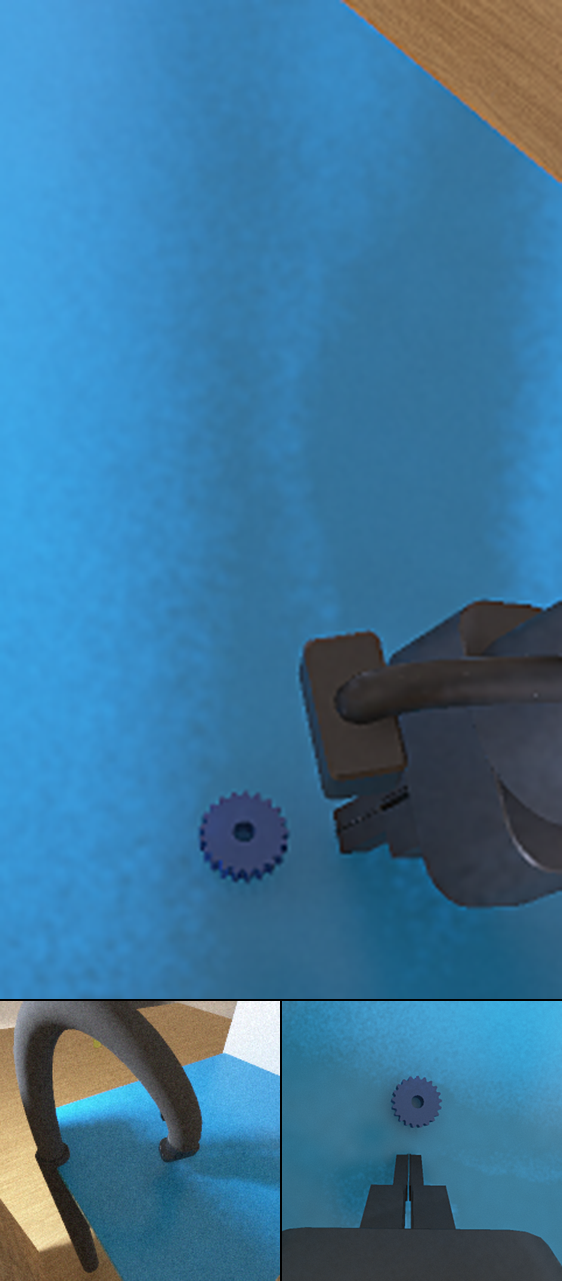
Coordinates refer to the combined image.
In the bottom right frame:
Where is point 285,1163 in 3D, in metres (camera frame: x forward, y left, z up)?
(0.113, 0.086, -0.014)

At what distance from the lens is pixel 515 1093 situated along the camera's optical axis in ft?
0.50

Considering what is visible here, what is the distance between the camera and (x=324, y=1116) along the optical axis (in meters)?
0.12

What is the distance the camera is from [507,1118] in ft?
0.49

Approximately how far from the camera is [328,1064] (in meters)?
0.12

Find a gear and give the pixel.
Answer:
(425, 1099)

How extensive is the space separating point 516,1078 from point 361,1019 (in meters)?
0.12

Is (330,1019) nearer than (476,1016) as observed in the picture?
Yes

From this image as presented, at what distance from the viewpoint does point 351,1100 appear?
12.1 cm

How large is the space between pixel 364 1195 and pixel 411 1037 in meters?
0.11

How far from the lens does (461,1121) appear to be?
14.1 cm

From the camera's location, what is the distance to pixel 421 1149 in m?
0.13

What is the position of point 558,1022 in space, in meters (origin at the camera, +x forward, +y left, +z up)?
(0.159, -0.110, 0.096)

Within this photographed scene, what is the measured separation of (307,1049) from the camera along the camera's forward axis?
113mm

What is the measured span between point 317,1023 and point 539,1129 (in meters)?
0.18
